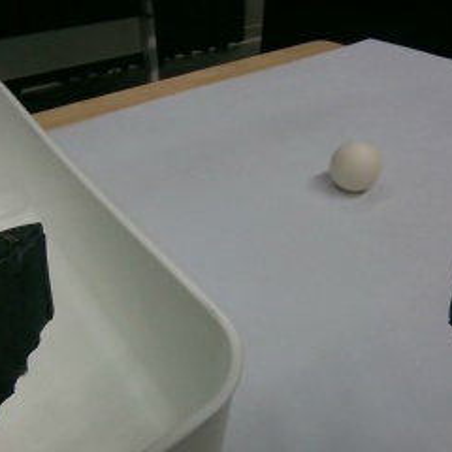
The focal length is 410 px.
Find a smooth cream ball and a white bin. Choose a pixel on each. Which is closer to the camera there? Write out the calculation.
Smooth cream ball: at (355, 164), depth ≈ 31.4 cm
White bin: at (125, 388), depth ≈ 19.9 cm
Compare the depths: 19.9 < 31.4
Closer: white bin
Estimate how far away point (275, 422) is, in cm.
18.8
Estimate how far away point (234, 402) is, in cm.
19.6
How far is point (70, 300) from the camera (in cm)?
24.2
